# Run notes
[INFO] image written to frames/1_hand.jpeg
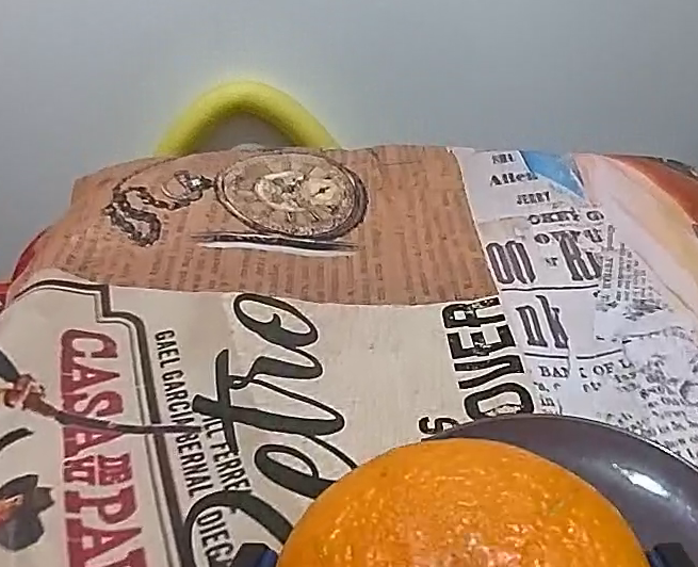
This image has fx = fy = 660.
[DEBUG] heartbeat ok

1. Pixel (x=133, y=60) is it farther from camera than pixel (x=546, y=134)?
No.
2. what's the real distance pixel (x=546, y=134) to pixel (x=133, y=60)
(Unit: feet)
2.9 ft.
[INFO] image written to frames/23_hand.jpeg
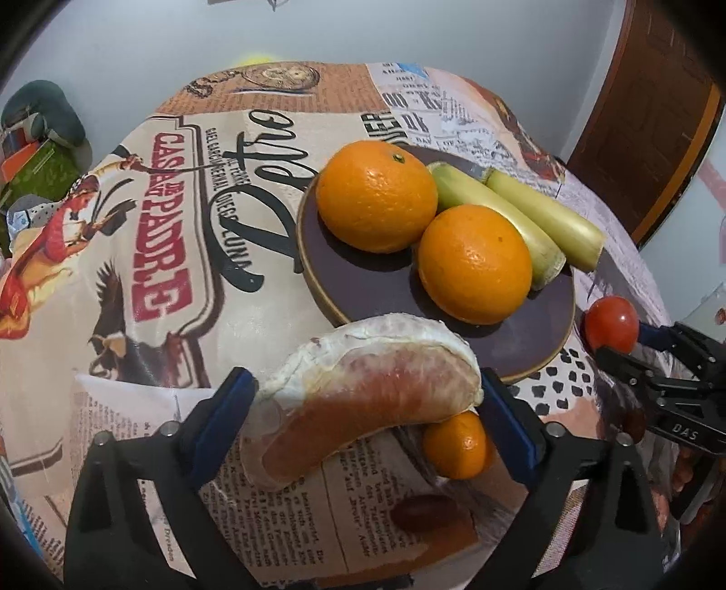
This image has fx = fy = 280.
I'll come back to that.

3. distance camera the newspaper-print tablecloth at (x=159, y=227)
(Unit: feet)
0.5 ft.
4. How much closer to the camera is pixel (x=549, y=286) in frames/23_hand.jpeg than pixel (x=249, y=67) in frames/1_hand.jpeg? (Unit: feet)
3.5 ft.
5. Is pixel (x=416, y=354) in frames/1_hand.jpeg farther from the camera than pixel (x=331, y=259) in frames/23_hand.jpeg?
Yes.
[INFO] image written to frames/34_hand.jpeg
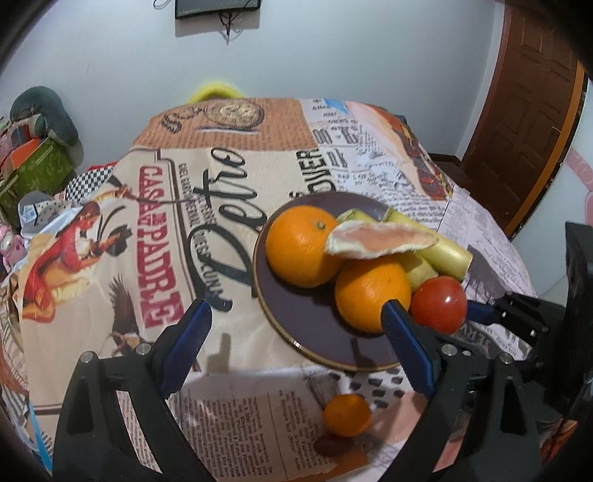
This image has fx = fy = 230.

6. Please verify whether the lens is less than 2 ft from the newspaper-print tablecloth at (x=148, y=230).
Yes.
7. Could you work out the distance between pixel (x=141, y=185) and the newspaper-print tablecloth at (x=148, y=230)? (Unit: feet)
0.3 ft.
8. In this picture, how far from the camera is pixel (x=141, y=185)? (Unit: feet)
0.8 ft.
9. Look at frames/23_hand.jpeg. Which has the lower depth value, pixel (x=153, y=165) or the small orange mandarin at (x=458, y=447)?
The small orange mandarin at (x=458, y=447).
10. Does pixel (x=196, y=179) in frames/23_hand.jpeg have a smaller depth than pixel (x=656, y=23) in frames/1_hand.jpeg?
Yes.
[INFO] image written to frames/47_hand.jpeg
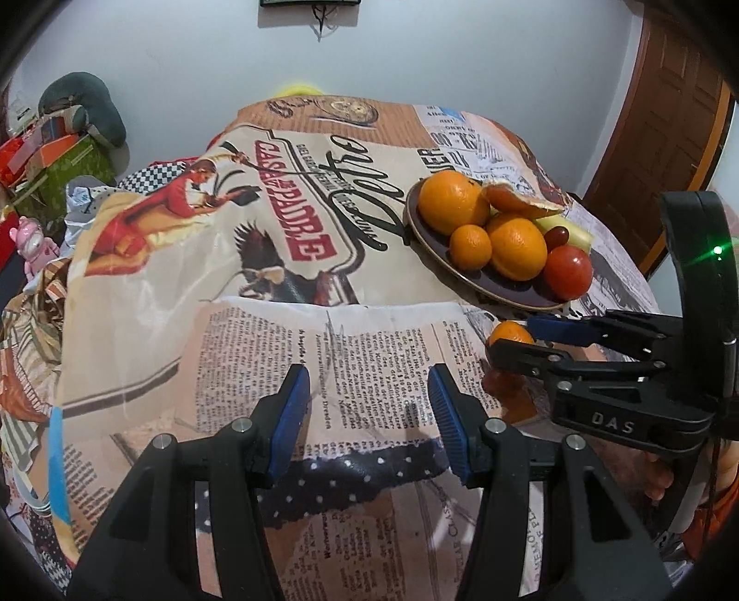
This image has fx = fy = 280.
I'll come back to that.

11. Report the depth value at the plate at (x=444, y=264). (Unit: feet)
0.7 ft.
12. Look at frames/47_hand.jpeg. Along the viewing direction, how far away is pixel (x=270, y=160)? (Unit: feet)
1.1 ft.
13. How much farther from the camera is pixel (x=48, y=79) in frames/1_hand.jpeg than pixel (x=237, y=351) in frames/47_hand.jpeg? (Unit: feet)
3.4 ft.
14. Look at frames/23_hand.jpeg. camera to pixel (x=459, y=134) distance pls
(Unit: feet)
1.0 ft.
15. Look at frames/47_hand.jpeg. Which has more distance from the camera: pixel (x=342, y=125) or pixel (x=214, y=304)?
Pixel (x=342, y=125).
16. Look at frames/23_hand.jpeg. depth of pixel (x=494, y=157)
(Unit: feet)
0.9 ft.
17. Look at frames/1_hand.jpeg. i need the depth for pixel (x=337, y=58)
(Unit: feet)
4.1 ft.
